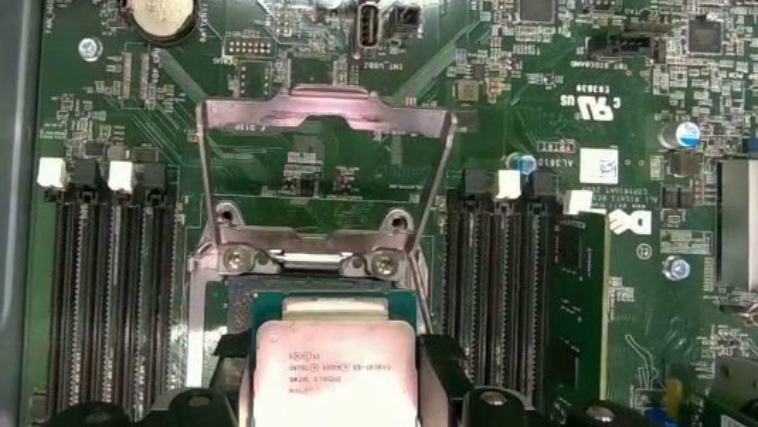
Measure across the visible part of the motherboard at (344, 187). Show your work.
Actual span ≈ 22.2 cm
Edges: (38, 172), (748, 208)
Span in the image = √((748 − 38)² + (208 − 172)²) = 711 px
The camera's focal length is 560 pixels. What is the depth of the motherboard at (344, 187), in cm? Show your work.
Distance from the camera = focal length × actual span ÷ span in the image = 560 × 22.2 ÷ 711 = 17.5 cm
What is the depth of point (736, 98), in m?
0.188
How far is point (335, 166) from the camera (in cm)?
18.4
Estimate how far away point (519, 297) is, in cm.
17.9
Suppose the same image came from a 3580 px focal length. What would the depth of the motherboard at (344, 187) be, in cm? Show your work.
Distance from the camera = focal length × actual span ÷ span in the image = 3580 × 22.2 ÷ 711 = 111.8 cm
